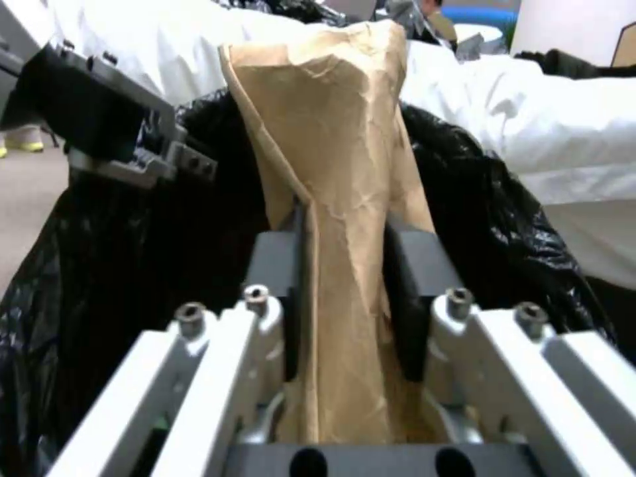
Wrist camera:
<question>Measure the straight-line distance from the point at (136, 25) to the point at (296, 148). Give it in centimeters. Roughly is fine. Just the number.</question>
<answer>61</answer>
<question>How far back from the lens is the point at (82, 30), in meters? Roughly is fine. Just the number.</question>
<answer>0.57</answer>
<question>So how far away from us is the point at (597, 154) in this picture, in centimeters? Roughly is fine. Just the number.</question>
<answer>44</answer>
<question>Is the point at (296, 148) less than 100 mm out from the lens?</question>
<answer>no</answer>
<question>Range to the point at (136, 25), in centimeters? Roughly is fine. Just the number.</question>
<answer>57</answer>
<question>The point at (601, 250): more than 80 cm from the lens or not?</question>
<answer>no</answer>
